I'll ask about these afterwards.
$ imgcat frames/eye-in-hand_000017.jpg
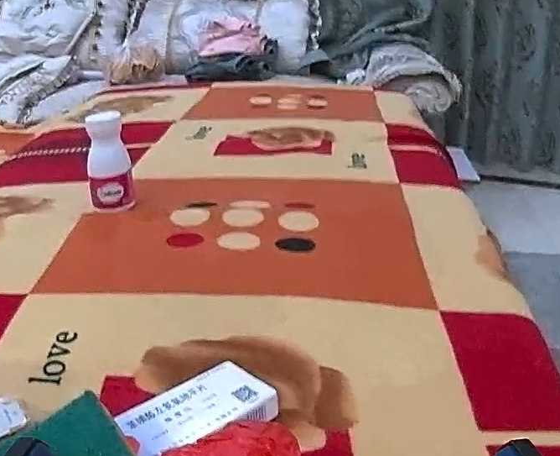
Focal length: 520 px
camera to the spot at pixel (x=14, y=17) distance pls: Roughly 174 cm
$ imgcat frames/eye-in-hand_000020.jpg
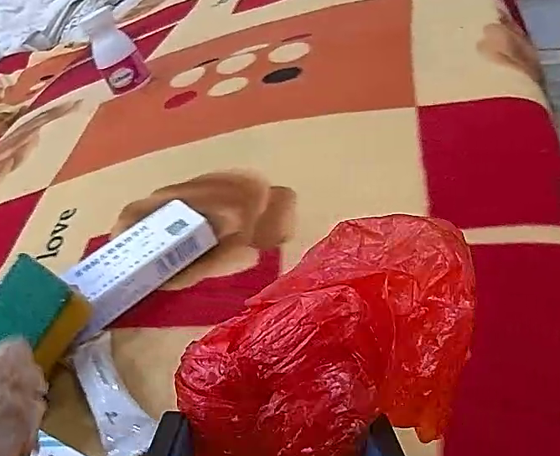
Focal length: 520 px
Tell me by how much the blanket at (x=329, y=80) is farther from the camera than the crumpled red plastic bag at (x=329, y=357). Roughly 31 cm
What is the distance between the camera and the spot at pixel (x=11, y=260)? Roughly 40 cm
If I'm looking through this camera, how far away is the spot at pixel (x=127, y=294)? Roughly 29 cm
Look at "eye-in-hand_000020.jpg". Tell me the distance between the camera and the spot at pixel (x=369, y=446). Roughly 10 cm
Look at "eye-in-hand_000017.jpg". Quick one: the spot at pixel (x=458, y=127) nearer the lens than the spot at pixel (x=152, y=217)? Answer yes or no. No
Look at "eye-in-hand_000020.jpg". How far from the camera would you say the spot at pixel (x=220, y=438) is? Roughly 10 cm
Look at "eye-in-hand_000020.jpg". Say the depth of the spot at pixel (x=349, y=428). Roughly 10 cm
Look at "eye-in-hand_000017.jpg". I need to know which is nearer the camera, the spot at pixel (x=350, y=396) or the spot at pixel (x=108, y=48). The spot at pixel (x=350, y=396)
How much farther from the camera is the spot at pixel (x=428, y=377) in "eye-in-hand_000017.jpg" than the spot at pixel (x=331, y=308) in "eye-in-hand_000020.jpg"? 22 cm
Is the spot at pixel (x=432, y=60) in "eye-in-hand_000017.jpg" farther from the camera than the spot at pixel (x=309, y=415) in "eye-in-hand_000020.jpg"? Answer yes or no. Yes
